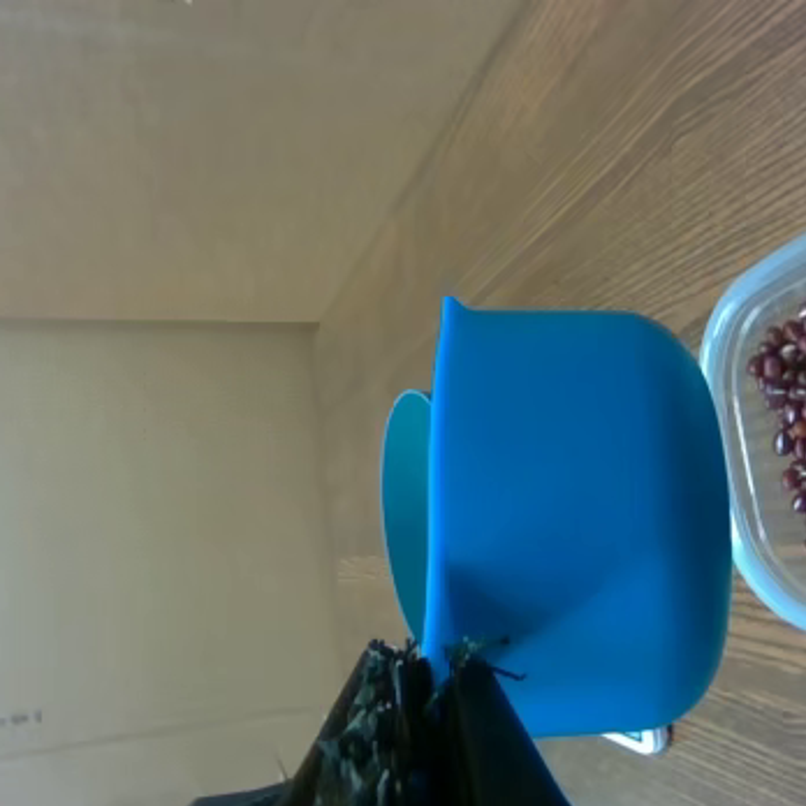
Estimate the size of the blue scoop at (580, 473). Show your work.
True size ≈ 6.3 cm
Edge pixels: (571, 732), (586, 313)
Apparent size = √((586 - 571)² + (732 - 313)²) = 419 px
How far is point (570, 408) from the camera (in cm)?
10.6
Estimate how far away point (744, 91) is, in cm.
33.0
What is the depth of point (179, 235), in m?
0.819
